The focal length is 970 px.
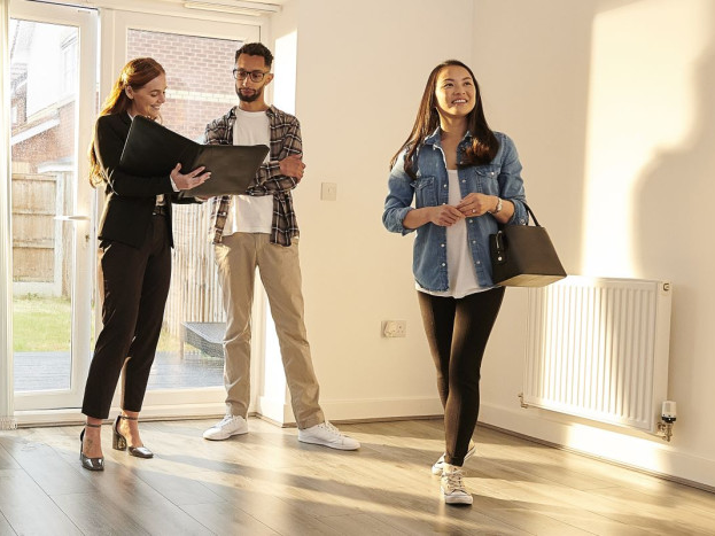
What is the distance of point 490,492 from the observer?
11.4ft

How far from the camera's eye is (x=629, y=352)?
3945 millimetres

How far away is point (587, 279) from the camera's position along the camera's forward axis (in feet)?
13.6

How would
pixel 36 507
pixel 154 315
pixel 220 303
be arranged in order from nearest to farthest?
pixel 36 507
pixel 154 315
pixel 220 303

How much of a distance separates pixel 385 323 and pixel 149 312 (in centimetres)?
153

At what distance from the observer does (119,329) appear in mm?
3560

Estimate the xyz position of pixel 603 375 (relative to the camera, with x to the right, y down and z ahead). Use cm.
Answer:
(103, 45, 407)

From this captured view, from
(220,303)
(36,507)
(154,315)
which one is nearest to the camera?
(36,507)

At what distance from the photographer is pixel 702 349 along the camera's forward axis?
12.3 feet

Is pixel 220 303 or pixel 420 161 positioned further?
pixel 220 303

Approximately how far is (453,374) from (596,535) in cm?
69

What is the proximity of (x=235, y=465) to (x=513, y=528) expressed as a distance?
1203 mm

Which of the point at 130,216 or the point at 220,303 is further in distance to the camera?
the point at 220,303

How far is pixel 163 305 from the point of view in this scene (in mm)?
3785

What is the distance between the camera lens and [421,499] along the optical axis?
11.0 feet

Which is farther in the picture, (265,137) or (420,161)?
(265,137)

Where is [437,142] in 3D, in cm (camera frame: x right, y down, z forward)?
(28, -44, 343)

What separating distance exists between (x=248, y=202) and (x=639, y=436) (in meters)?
1.92

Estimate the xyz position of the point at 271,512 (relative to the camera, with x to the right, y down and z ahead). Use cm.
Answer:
(-28, 78, 310)

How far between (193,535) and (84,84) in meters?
2.49

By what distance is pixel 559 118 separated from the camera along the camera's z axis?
4.46 metres

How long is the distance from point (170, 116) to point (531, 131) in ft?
5.76

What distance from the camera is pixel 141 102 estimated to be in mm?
3627
